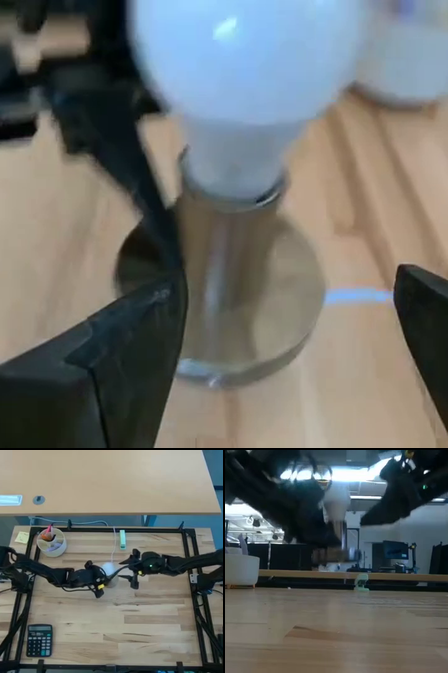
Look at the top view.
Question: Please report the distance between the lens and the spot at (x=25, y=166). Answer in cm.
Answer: approximately 34.1cm

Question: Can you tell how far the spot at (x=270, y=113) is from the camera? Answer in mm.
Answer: approximately 111mm

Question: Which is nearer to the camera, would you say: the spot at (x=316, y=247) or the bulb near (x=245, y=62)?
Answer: the bulb near (x=245, y=62)

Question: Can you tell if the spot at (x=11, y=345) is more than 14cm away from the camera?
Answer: yes

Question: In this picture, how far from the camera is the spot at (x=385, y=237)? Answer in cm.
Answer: approximately 31.1cm

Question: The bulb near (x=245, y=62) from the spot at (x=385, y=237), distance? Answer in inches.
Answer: approximately 9.7in

